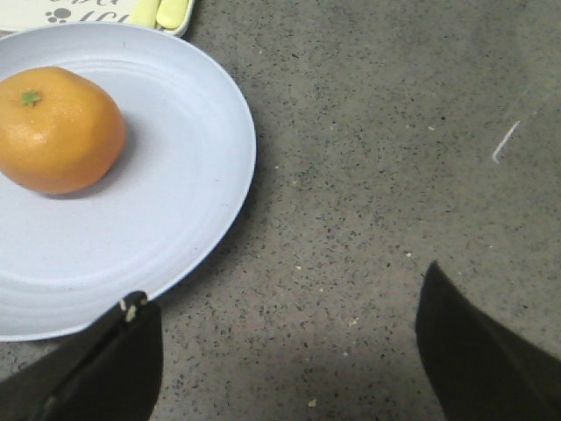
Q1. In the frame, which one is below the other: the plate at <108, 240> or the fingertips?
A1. The fingertips

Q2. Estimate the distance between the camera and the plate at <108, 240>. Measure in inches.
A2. 10.2 inches

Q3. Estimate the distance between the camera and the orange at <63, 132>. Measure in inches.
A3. 9.3 inches

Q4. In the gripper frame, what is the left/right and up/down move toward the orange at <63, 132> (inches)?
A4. Left: 4.8 inches and up: 0.9 inches

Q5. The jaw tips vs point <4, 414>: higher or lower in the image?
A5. Higher

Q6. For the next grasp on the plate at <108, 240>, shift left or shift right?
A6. Left

